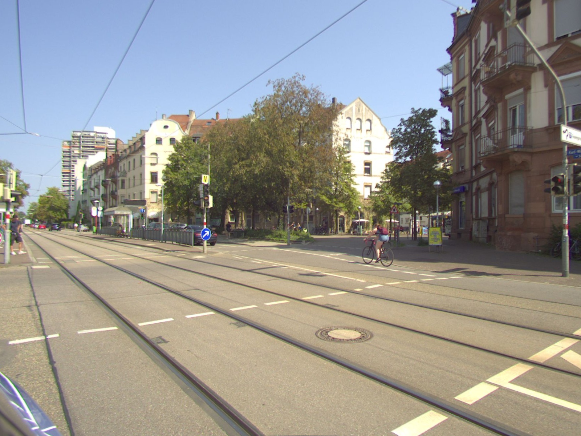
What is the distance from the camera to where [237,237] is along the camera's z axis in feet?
117

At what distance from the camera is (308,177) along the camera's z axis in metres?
33.2

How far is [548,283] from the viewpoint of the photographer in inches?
372

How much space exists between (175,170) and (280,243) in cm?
2861

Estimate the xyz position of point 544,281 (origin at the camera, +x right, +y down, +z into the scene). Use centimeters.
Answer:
(706, 171, 978)

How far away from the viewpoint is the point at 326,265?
13.3 m

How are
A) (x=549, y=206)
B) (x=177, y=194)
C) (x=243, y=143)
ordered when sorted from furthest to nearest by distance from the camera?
1. (x=177, y=194)
2. (x=243, y=143)
3. (x=549, y=206)

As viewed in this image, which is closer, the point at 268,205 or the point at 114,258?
the point at 114,258

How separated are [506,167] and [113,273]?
1773 centimetres

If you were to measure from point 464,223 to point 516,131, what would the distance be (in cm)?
1349

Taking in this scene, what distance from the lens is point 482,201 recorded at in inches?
1013

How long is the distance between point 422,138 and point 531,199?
557 inches

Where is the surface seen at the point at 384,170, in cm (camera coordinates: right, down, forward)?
(1499, -733, 5714)

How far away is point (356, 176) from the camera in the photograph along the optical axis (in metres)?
55.9

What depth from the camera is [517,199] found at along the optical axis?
1705cm

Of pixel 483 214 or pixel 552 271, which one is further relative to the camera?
pixel 483 214

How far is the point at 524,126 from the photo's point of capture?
16431 millimetres

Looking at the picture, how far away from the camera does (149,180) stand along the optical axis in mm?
67162

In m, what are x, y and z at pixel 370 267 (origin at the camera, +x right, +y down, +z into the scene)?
(2.93, 1.76, 13.15)

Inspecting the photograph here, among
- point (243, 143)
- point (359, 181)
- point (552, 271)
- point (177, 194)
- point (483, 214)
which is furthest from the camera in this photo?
point (359, 181)

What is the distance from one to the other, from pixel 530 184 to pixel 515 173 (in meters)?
1.29

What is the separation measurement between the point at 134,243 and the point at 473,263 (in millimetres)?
23038

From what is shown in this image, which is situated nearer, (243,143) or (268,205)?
(243,143)
